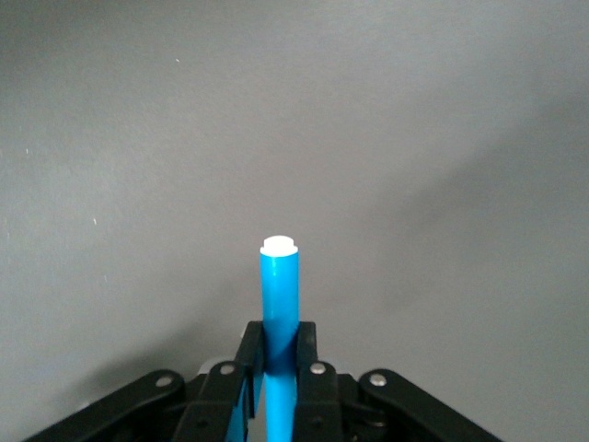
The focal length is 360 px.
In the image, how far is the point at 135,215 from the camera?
331 mm

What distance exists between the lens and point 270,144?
31.9 cm

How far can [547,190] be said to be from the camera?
1.108ft

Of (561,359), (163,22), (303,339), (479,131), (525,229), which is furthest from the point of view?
(561,359)

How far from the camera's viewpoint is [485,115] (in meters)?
0.319

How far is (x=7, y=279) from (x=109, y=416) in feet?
1.110

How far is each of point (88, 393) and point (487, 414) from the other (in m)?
0.442

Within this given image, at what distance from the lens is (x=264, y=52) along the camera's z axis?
0.300 m

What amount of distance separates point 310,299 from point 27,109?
1.009 feet

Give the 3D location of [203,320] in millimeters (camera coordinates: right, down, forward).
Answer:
(-95, 100, 361)

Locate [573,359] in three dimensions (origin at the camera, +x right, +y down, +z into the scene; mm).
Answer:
(303, 150, 386)

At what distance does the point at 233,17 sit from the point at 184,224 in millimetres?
185

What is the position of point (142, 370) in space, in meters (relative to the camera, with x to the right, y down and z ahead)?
(-0.163, 0.156, 0.373)

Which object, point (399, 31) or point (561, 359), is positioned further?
point (561, 359)

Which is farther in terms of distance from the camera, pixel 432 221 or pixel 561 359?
pixel 561 359

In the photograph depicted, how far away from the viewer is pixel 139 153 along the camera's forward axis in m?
0.317

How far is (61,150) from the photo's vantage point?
31.4cm

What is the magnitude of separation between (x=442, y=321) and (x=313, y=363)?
29.3 cm

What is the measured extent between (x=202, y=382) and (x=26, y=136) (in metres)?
0.310

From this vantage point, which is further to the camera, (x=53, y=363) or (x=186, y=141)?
(x=53, y=363)

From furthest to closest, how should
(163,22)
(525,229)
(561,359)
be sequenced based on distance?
(561,359)
(525,229)
(163,22)

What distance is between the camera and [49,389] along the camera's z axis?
1.232 feet

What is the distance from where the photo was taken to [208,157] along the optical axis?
0.320 metres
